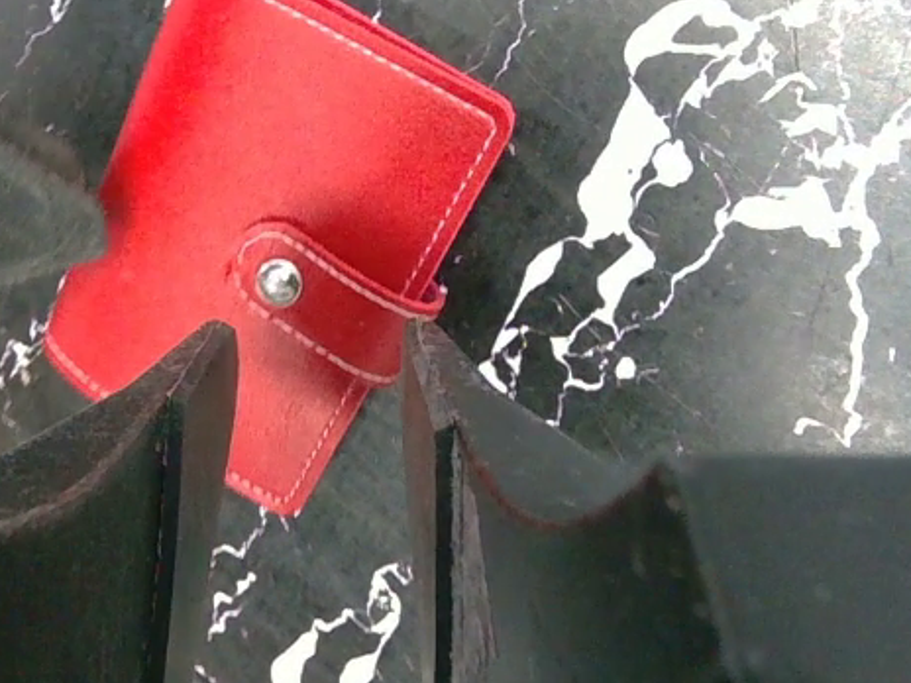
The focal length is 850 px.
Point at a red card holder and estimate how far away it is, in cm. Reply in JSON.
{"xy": [311, 142], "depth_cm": 16.7}
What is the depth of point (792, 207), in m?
0.158
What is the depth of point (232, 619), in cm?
22.9
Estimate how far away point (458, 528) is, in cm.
8.3
